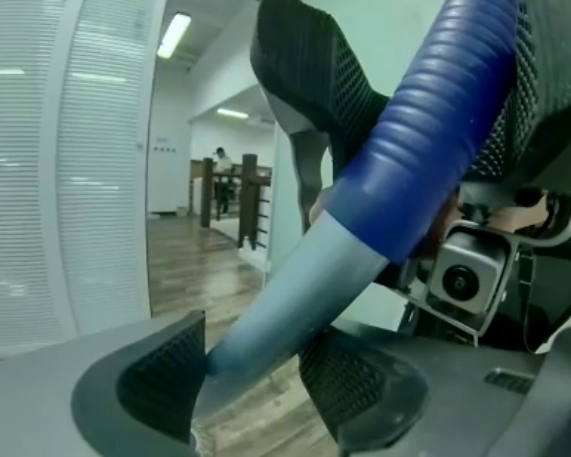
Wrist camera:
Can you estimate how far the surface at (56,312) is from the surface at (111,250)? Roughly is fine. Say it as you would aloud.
Fifty centimetres.

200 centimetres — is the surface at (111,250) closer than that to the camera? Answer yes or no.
Yes.

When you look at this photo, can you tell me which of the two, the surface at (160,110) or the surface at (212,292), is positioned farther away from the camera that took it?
The surface at (160,110).

